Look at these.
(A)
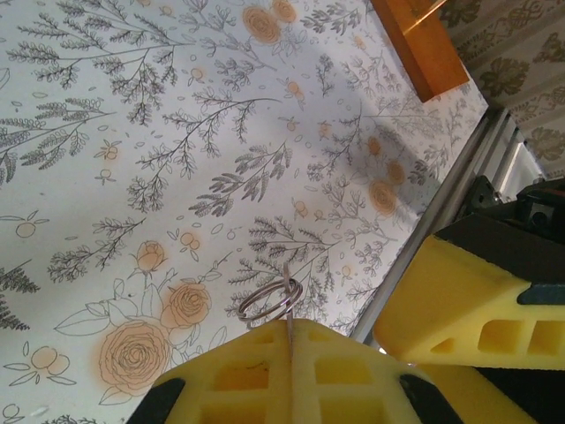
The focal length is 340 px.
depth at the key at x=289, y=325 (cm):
8.6
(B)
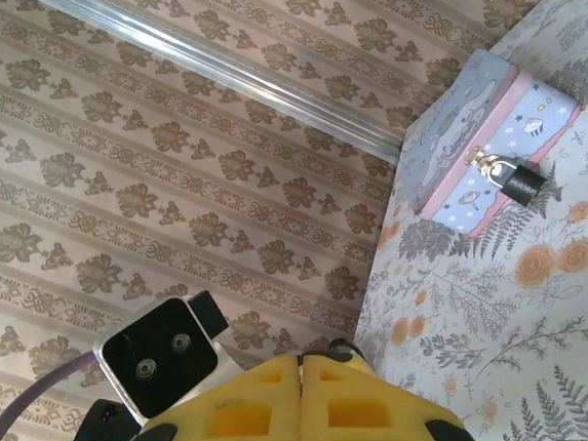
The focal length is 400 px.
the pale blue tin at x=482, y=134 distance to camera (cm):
38.8
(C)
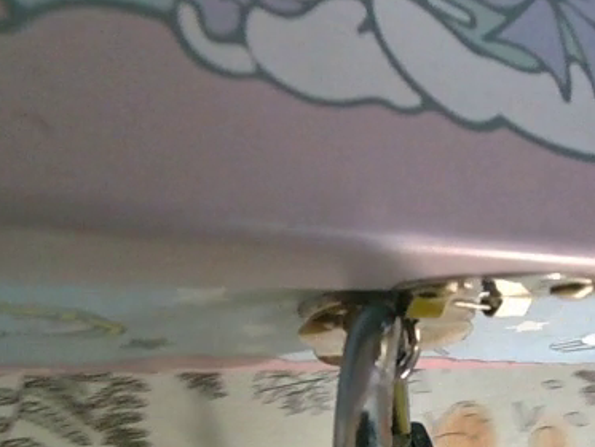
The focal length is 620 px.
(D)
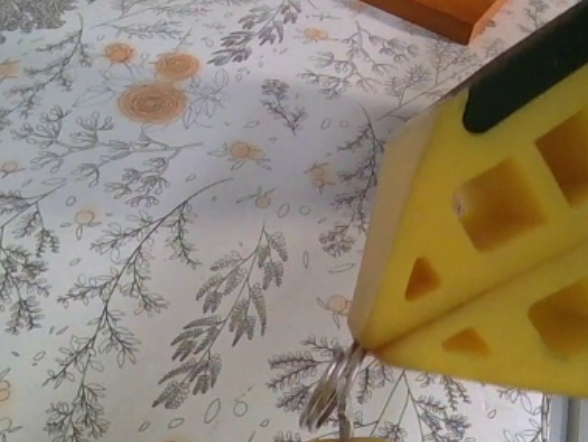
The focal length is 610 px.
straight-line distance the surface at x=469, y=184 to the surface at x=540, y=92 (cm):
1.8
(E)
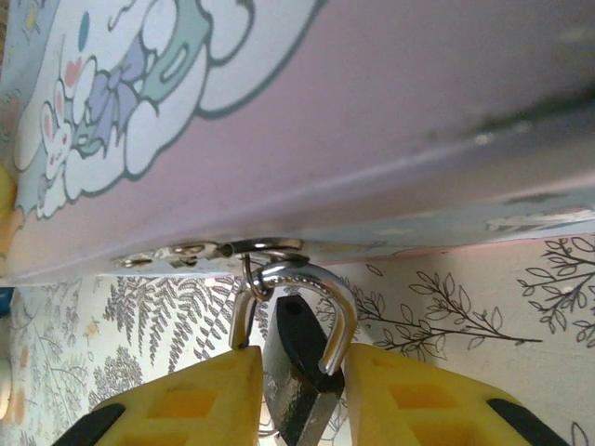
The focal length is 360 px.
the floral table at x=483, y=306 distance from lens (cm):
8.5
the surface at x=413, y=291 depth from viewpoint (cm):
9.6
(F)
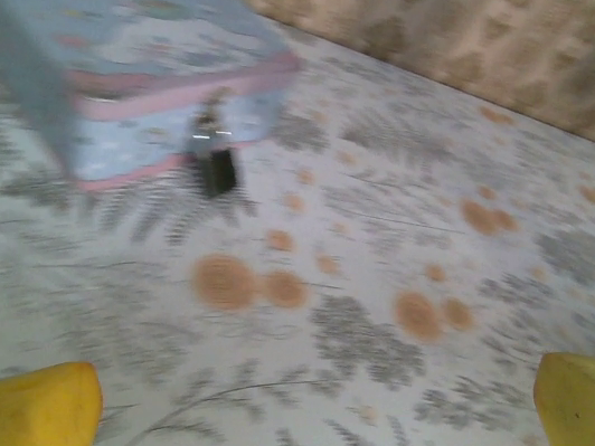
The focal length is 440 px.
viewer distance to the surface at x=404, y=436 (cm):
25.7
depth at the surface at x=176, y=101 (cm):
26.0
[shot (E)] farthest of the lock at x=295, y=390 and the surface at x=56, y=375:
surface at x=56, y=375
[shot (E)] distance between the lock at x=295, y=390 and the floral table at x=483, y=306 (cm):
4.9
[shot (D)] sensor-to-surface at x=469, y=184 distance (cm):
8.8
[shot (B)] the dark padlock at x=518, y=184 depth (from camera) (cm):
38.3
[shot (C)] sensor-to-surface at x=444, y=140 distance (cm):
5.0
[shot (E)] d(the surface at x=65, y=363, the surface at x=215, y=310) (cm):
17.6
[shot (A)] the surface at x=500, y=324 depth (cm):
9.2
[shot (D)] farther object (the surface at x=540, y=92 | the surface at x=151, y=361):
surface at x=151, y=361
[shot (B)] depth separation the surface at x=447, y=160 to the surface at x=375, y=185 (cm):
43.3
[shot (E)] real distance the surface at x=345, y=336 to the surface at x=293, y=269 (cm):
2.0
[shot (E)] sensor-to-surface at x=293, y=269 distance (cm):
7.4
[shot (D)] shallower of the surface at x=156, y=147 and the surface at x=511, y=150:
surface at x=511, y=150
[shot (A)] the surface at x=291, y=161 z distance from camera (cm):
29.7
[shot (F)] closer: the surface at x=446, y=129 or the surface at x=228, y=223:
surface at x=228, y=223
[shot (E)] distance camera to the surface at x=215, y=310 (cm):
14.9
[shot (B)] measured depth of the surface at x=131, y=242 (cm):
68.7
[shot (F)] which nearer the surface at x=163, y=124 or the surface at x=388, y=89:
surface at x=163, y=124
